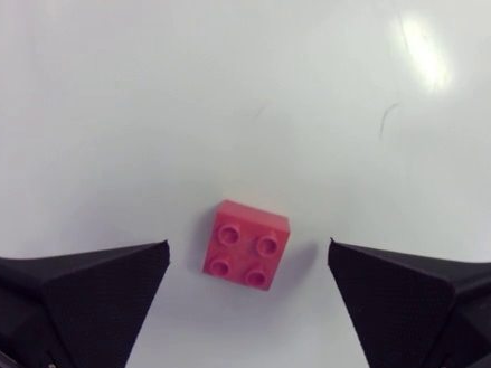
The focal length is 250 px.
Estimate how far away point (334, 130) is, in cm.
11.2
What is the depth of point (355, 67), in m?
0.10
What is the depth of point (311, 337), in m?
0.13
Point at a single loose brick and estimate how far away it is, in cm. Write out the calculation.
Position in the image: (244, 245)
Edges: (210, 235), (281, 256)
Size in the image = √((281 − 210)² + (256 − 235)²) = 74 px
Actual size ≈ 3.1 cm
Depth = focal length × actual size / size in the image = 250 × 3.1 / 74 = 10.5 cm
